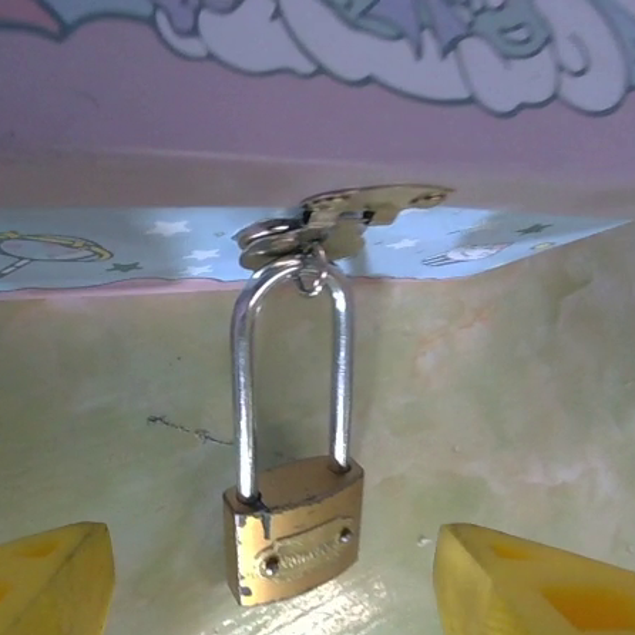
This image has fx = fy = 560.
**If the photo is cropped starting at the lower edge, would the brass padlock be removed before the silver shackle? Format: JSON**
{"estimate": "yes"}

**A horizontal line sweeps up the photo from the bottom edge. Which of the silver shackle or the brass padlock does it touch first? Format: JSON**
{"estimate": "the brass padlock"}

